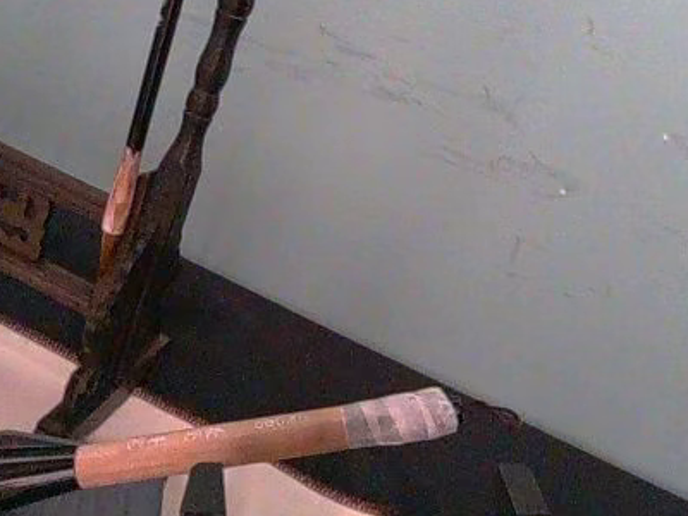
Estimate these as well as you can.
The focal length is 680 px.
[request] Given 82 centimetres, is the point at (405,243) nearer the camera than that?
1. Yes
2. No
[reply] 1. Yes
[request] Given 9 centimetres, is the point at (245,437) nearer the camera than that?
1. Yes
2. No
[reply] 2. No
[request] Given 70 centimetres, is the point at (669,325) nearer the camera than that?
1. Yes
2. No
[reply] 1. Yes
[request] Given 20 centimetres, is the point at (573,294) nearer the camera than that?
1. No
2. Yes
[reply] 1. No
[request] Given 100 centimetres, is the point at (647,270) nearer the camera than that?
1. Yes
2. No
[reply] 1. Yes
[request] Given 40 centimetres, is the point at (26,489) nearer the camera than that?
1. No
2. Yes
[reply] 2. Yes
